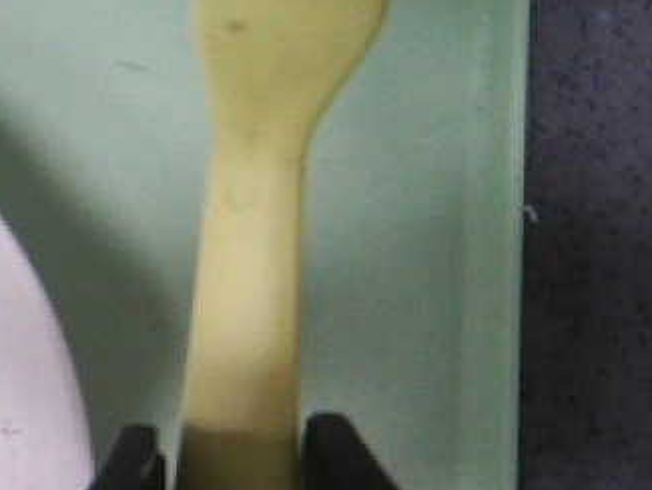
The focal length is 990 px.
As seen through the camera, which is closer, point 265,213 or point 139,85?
point 265,213

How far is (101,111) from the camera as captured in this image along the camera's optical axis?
0.205 meters

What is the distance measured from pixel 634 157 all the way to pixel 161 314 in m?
0.106

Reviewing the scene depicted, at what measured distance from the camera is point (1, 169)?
0.663ft

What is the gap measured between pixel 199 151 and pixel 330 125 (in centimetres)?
2.8

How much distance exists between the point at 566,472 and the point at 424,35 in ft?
0.317

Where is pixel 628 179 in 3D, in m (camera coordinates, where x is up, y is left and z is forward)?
(0.014, -0.064, 0.219)

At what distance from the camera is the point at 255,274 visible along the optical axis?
0.109 metres

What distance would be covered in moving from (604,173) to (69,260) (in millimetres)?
115

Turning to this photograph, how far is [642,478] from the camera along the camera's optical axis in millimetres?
215

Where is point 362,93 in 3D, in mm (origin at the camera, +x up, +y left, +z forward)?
(32, -8, 211)

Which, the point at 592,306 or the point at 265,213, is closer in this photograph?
the point at 265,213

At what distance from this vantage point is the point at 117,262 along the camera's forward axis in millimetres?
204

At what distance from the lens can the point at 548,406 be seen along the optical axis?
0.705ft

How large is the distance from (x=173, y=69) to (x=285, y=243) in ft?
0.354

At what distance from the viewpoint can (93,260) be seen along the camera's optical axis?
203mm

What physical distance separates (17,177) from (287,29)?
0.110m

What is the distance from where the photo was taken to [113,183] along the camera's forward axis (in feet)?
0.670

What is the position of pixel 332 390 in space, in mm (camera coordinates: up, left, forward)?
(-30, -1, 207)

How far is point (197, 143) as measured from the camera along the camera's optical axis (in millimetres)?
207

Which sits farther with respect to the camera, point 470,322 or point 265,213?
point 470,322
